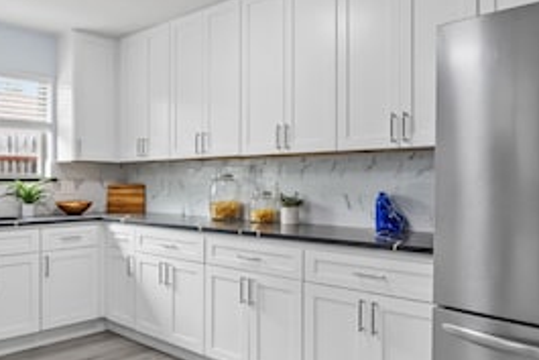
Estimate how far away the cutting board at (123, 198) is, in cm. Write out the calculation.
Endpoints: (105, 198), (146, 198)
Actual size ~ 38.7 cm
Size in pixels = 146 - 105 = 41 px
Focal length ~ 520 px
Depth = focal length * actual size / size in pixels = 520 * 38.7 / 41 = 490.8 cm
